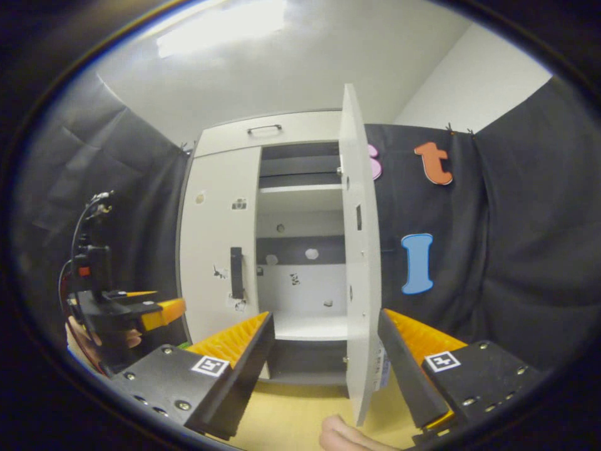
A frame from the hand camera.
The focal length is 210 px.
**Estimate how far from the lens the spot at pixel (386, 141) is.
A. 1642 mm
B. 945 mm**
B

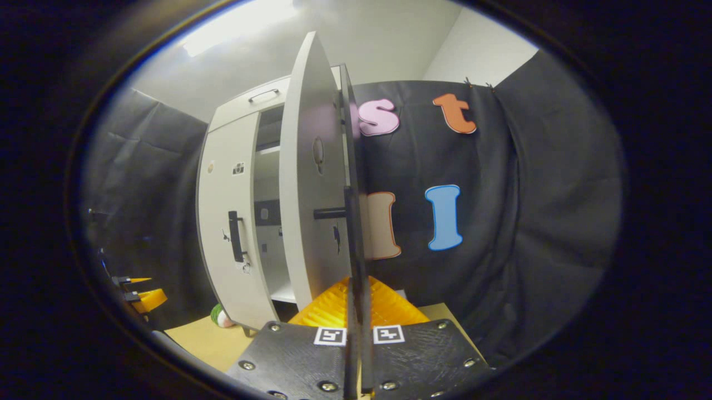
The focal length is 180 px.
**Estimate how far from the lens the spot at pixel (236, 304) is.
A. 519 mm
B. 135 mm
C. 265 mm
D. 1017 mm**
C

